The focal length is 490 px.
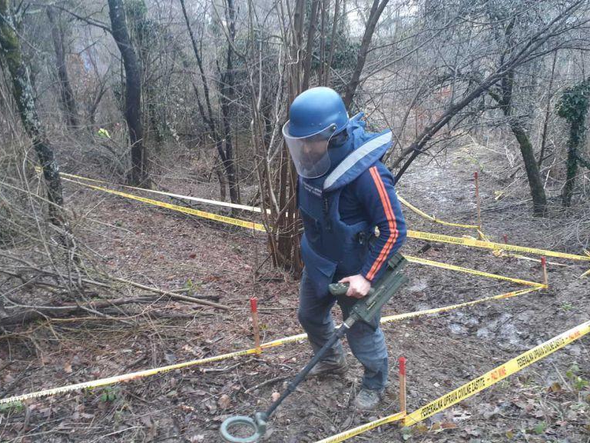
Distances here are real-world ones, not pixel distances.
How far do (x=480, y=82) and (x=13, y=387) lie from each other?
20.9 ft

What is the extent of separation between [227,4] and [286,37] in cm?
398

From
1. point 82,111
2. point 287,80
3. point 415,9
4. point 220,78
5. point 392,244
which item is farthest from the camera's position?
point 82,111

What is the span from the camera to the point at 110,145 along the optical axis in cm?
1210

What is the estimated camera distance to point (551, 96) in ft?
31.9

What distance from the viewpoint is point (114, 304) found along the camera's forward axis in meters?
4.46

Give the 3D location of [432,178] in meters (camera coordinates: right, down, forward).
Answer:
(3.97, -1.26, 14.25)

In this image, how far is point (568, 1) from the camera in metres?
6.30

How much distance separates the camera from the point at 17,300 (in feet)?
14.4

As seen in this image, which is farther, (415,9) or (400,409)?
(415,9)

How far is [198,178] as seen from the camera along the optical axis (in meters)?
11.8

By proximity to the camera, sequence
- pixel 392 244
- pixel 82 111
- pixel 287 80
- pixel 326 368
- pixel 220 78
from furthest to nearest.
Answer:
pixel 82 111
pixel 220 78
pixel 287 80
pixel 326 368
pixel 392 244

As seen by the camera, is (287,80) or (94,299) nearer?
(94,299)

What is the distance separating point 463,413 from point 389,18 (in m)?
6.03

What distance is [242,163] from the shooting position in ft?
34.1

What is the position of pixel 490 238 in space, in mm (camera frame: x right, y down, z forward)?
(3599, 318, 9096)

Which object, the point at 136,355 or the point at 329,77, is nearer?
the point at 136,355

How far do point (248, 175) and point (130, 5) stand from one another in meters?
5.73

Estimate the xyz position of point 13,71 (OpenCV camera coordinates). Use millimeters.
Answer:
(-3540, -1879, 6062)

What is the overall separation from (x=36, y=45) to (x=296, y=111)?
12844 millimetres

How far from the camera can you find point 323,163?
2935 millimetres

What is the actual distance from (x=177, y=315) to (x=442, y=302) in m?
3.26

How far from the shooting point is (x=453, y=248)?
821 cm
